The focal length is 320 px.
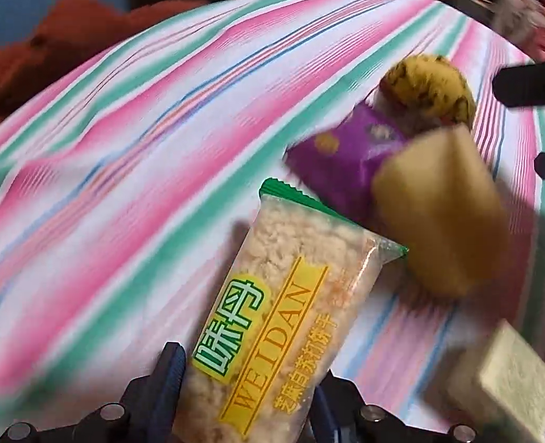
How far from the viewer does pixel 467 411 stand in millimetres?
106

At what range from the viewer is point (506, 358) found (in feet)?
0.314

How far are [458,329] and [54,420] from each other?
0.194 m

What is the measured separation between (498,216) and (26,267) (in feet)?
0.753

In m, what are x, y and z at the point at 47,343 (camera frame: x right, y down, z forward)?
(-0.103, 0.054, 0.114)

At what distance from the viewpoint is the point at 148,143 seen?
17.8 centimetres

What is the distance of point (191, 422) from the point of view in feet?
0.290

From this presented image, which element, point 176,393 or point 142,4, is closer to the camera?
point 176,393

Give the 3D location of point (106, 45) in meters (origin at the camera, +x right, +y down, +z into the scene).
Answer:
(-0.152, -0.176, 0.247)

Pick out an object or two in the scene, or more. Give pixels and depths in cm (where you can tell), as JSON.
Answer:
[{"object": "purple snack packet", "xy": [348, 160], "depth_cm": 15.6}, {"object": "striped tablecloth", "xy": [65, 213], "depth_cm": 14.9}, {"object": "clear cracker packet", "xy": [279, 317]}, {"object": "blurred tan pouch", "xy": [442, 218], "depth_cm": 11.8}, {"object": "yellow knitted sock", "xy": [429, 90], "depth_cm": 15.0}, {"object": "pale green box", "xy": [515, 396]}]

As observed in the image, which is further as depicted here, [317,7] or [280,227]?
[317,7]

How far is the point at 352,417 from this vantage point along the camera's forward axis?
7.1 cm

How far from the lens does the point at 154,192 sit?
16.0cm

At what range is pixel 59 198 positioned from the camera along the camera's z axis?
0.154 m

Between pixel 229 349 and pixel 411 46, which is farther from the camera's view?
pixel 411 46

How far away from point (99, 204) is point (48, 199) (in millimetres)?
37

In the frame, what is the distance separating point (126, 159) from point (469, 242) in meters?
0.180

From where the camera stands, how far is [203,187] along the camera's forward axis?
0.539 ft
